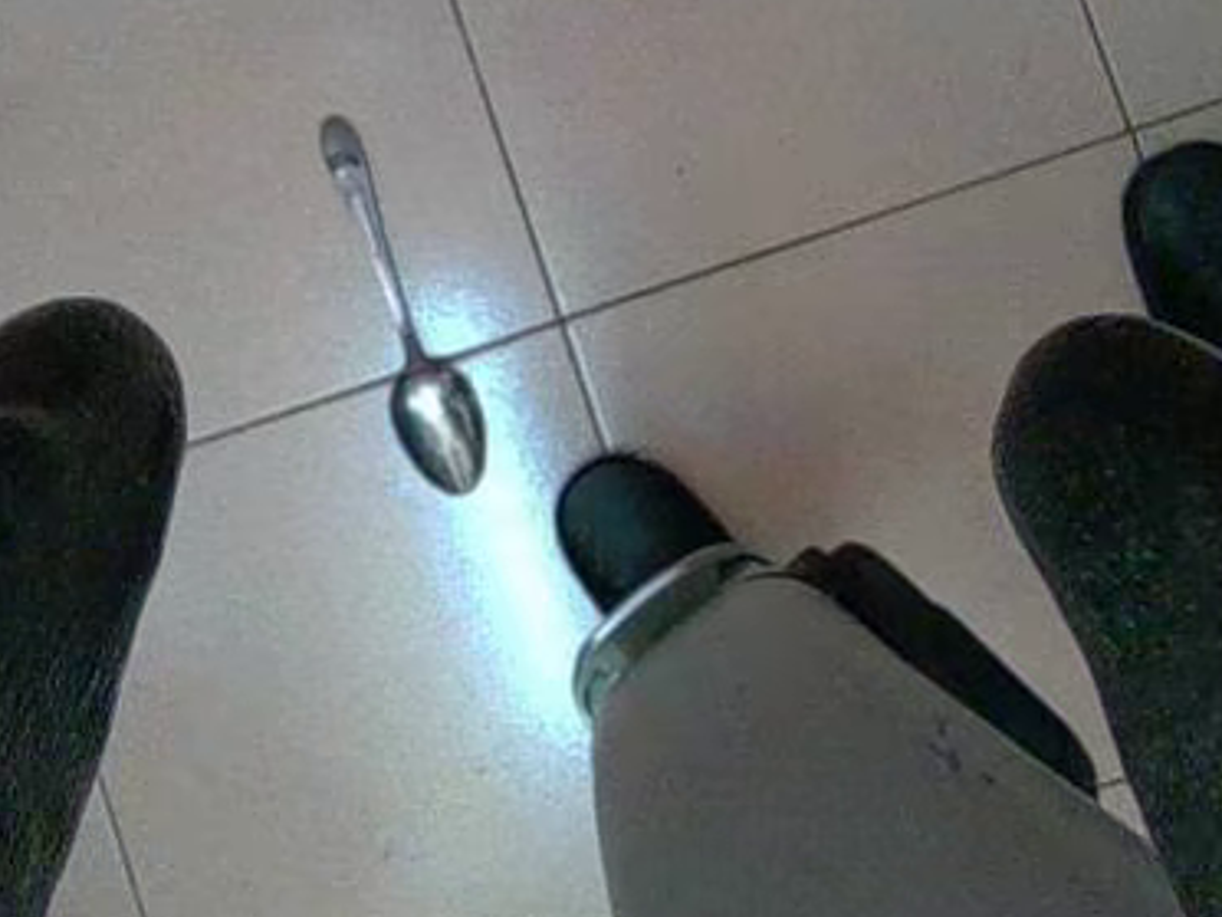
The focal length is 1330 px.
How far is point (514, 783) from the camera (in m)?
0.645
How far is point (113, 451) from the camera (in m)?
0.086
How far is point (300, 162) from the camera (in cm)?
65.7
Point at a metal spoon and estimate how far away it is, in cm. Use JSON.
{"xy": [431, 422], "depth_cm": 65.4}
